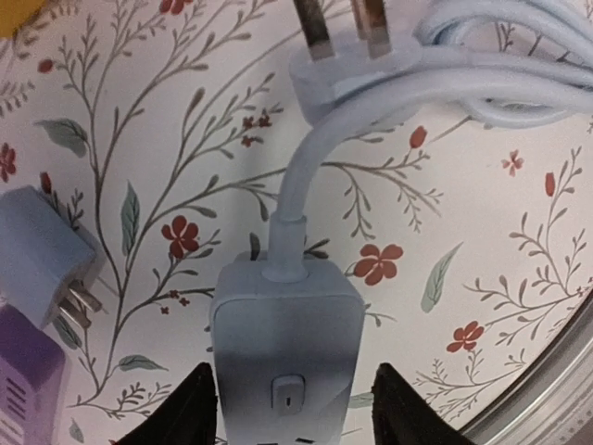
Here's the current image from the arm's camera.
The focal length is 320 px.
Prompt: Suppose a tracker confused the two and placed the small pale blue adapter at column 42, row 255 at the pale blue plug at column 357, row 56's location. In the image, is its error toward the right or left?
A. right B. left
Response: A

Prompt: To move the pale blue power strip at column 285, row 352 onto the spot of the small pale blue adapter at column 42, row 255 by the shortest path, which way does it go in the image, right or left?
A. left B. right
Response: A

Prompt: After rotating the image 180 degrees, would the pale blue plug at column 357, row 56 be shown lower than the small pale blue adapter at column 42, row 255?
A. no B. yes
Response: B

